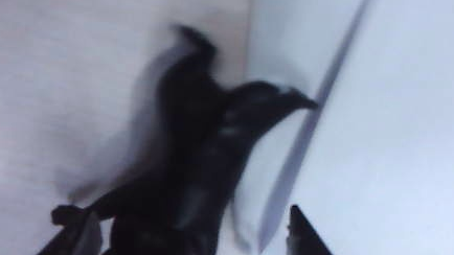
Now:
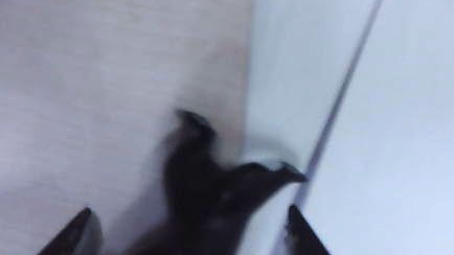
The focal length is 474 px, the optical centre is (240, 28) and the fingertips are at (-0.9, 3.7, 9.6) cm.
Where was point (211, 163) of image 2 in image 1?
[211, 83]
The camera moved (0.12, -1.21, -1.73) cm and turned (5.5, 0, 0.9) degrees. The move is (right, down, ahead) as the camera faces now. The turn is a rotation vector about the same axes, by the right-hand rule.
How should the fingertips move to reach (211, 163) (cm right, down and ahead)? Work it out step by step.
Same point in image 1: (211, 83)
Lens distortion: small
Without the rotation = (211, 83) rotated by (-5.5, 0, -0.9) degrees = (212, 130)
Shift in y = 130 − 163 = -33 px
Pixels from centre = 130 − 28 = 102 px
Depth = (focal length × move down − pixels from centre × move ahead) ÷ shift = (474 × (-1.21) − 102 × (-1.73)) ÷ (-33) = (-573.54 − (-176.46)) ÷ (-33) = -397.08 ÷ (-33) = 12.0 cm
Right of the camera = (x − centre x) × depth ÷ focal length = (211 − 240) × 12.0 ÷ 474 = -0.7 cm
Down from the camera = (y − centre y) × depth ÷ focal length = (163 − 28) × 12.0 ÷ 474 = 3.4 cm
From the fingertips = (right, down, depth) − fingertips = (-0.7, 3.4, 12.0) − (-0.9, 3.7, 9.6) = (0.2, -0.3, 2.4) cm
Would the fingertips close on that exact spot? no
